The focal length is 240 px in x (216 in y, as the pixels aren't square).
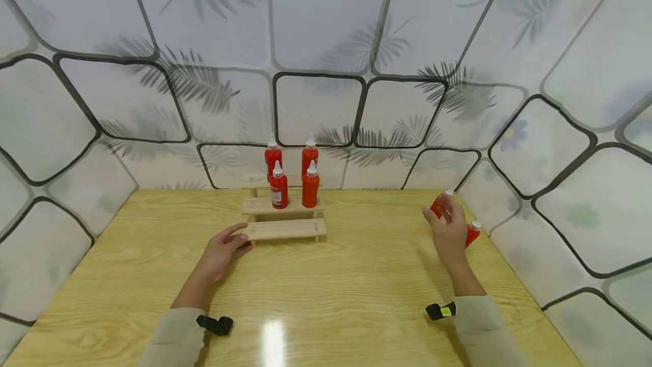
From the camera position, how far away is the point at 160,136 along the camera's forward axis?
0.557 meters

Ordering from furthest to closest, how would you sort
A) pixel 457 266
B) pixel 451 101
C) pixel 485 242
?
1. pixel 485 242
2. pixel 451 101
3. pixel 457 266

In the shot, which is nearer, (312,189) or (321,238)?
(312,189)

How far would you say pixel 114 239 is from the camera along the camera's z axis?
0.559 metres

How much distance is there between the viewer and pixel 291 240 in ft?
1.993

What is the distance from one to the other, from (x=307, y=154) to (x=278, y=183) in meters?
0.098

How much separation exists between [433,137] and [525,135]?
192 mm

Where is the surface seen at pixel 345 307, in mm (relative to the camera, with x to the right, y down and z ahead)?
(42, 283, 501)

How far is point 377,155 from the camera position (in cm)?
67.0

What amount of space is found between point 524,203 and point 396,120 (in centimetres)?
35.7

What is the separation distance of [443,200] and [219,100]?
1.744 feet

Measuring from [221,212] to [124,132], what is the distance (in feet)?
0.970

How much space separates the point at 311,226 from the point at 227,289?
229 millimetres

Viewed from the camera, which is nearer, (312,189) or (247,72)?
(247,72)

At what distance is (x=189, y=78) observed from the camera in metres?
0.469

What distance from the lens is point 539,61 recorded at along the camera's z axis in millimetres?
509

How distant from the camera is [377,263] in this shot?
58.4cm

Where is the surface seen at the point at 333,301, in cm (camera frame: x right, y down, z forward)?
(1.7, 27.4, 50.8)

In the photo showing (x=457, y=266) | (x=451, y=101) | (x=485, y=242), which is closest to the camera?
(x=457, y=266)

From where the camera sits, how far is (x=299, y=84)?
50.0 cm

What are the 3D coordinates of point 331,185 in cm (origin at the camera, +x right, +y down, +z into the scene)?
(1.8, 0.7, 74.4)

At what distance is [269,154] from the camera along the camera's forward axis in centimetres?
54.4

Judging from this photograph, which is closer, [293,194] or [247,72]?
[247,72]
